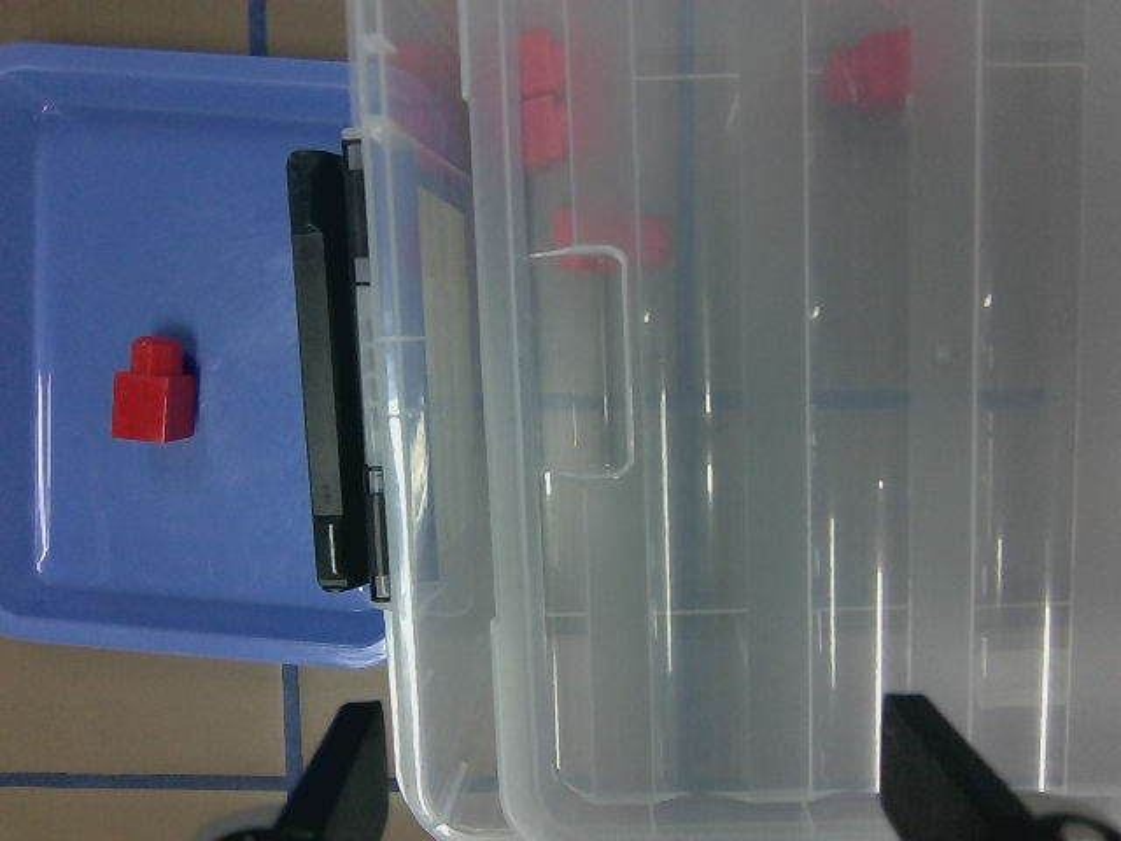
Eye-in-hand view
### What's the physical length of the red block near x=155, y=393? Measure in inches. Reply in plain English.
It measures roughly 2.3 inches.

